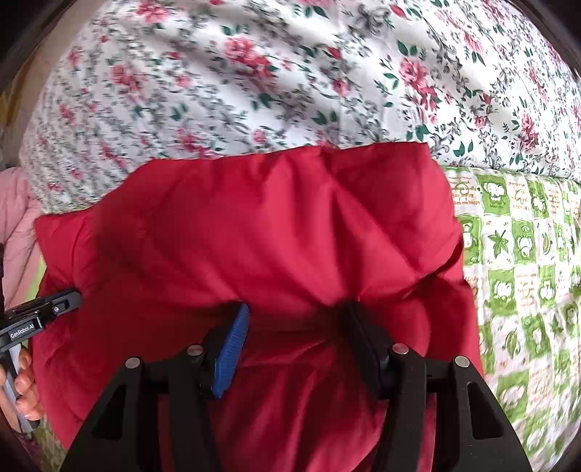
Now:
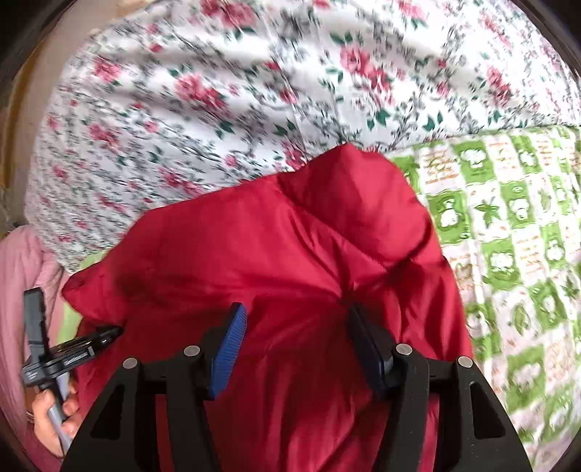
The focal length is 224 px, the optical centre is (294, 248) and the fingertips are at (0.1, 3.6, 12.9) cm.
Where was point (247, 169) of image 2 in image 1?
[273, 149]
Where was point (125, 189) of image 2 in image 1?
[133, 143]
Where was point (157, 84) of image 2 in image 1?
[205, 36]
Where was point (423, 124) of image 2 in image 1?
[455, 149]
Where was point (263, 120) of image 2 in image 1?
[307, 103]
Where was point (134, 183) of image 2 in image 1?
[145, 139]
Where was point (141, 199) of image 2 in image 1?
[147, 157]
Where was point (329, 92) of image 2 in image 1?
[381, 95]
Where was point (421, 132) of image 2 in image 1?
[450, 155]
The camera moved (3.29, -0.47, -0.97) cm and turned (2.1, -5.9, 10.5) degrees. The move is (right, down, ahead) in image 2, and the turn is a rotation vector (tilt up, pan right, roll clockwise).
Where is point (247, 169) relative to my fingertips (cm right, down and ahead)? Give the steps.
In image 1: (273, 149)
Lens distortion: small
With the camera's turn undone = (273, 149) rotated by (-2.1, 5.9, -10.5) degrees = (280, 163)
Shift in x = 280 - 247 = 33 px
Pixels from centre = 280 - 294 = -14 px
Depth = (focal length * move right - pixels from centre * move ahead) / shift = (224 * 3.29 - (-14) * (-0.97)) / 33 = (736.96 - 13.58) / 33 = 723.38 / 33 = 21.9 cm
Right of the camera: about -4.9 cm
Down from the camera: about -8.2 cm
Offset = (right, down, depth) - fingertips = (-4.9, -8.2, 21.9) - (0.1, 3.6, 12.9) = (-5.0, -11.8, 9.0) cm
If I closed now, would that point be between the fingertips? no
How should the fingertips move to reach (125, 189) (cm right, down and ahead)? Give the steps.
In image 1: (133, 143)
Lens distortion: significant, but it mostly cancels in the depth
With the camera's turn undone = (133, 143) rotated by (-2.1, 5.9, -10.5) degrees = (153, 186)
Shift in x = 153 - 125 = 28 px
Pixels from centre = 153 - 294 = -141 px
Depth = (focal length * move right - pixels from centre * move ahead) / shift = (224 * 3.29 - (-141) * (-0.97)) / 28 = (736.96 - 136.77) / 28 = 600.19 / 28 = 21.4 cm
Right of the camera: about -21.3 cm
Down from the camera: about -7.4 cm
Offset = (right, down, depth) - fingertips = (-21.3, -7.4, 21.4) - (0.1, 3.6, 12.9) = (-21.4, -11.0, 8.5) cm
If I closed now, would that point be between the fingertips? no
